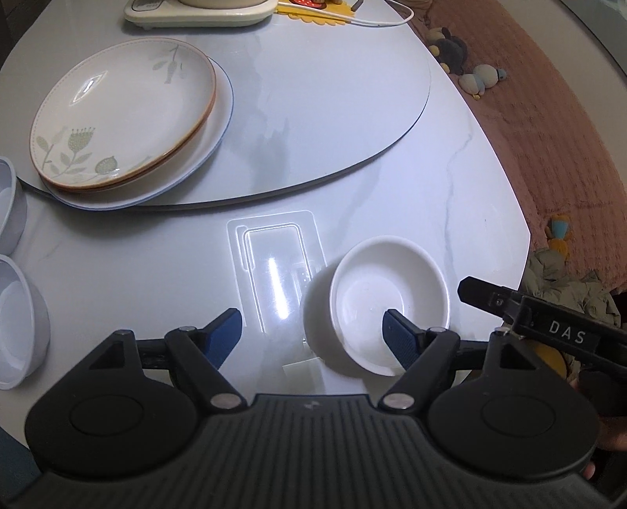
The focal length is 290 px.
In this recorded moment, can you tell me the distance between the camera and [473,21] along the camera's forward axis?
43.54 inches

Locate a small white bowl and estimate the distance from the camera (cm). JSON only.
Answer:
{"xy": [387, 297], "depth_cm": 27.3}

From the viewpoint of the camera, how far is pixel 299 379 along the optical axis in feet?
0.782

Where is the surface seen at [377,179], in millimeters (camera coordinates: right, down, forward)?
(75, -76, 327)

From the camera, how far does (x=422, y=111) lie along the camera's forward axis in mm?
374

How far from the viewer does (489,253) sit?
13.82 inches

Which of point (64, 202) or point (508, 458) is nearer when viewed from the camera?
point (508, 458)

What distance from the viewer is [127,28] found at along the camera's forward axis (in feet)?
0.910

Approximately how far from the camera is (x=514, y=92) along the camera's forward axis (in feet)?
3.419

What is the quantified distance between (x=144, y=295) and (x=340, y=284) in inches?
6.79

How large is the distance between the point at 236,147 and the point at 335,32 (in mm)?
294

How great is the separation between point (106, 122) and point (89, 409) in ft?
0.868

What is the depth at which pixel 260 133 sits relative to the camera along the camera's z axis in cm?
27.6

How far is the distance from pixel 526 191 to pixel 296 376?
1.320 metres

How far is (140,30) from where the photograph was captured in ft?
0.923

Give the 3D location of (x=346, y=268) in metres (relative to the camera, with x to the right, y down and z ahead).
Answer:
(0.029, 0.019, 0.250)

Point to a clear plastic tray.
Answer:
[278, 269]

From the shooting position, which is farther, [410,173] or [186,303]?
[410,173]

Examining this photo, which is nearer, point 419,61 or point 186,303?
point 186,303
